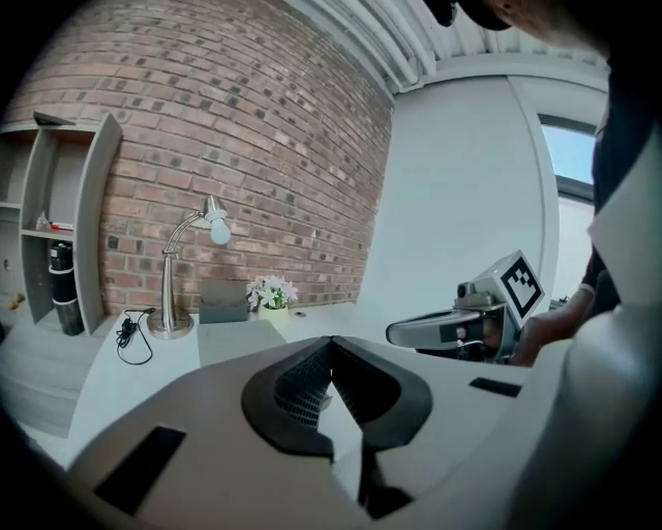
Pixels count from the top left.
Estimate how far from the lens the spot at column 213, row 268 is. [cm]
50.3 centimetres
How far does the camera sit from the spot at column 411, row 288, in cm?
92.7 centimetres
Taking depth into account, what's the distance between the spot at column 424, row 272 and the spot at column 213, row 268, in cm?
108.8 centimetres
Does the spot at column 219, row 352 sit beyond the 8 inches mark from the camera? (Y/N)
Y
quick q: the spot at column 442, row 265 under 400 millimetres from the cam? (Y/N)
N
